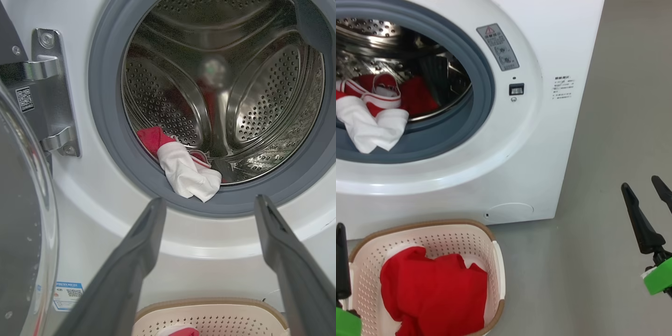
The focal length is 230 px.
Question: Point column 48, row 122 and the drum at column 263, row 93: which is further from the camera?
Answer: The drum at column 263, row 93, I'd say.

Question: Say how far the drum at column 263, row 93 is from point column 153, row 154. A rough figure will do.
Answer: Around 340 mm.

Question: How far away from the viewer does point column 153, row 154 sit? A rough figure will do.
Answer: 390 mm or so.

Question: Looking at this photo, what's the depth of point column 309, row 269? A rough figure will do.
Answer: Estimated at 56 mm.

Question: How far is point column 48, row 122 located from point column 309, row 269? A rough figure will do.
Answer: They're about 273 mm apart.

